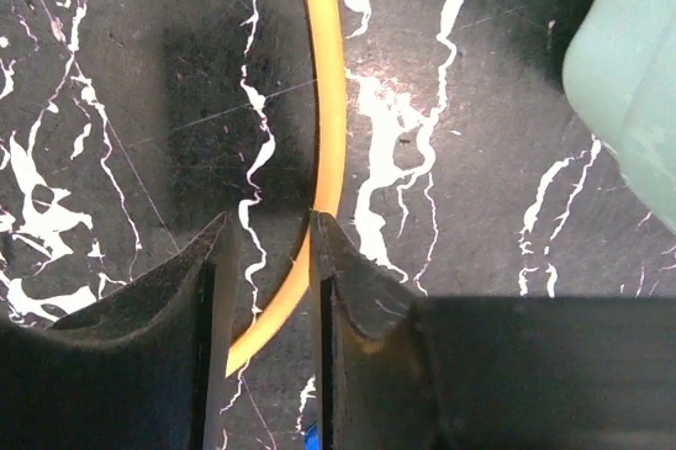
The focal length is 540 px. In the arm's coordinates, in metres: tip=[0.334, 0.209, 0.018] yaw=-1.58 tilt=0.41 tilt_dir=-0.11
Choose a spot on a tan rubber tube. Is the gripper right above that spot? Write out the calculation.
Tan rubber tube: pixel (253, 337)
Going straight down, the gripper lands at: (270, 201)
Error right in the picture ≈ -0.007 m
Error up in the picture ≈ -0.052 m
Picture right, in the arm's axes = (cos(yaw), sin(yaw)) = (cos(-1.58), sin(-1.58)) = (-0.009, -1.000)
Picture up, in the arm's axes = (-sin(yaw), cos(yaw)) = (1.000, -0.009)
Move = error right * picture right + error up * picture up = -0.007 * (-0.009, -1.000) + (-0.052) * (1.000, -0.009) = (-0.052, 0.007) m
New position = tip + move = (0.334, 0.209) + (-0.052, 0.007) = (0.282, 0.216) m
Distance to move = sqrt((-0.052)^2 + 0.007^2) = 0.052 m
Lined up (within 0.02 m)? 0.052 >= 0.02, so no
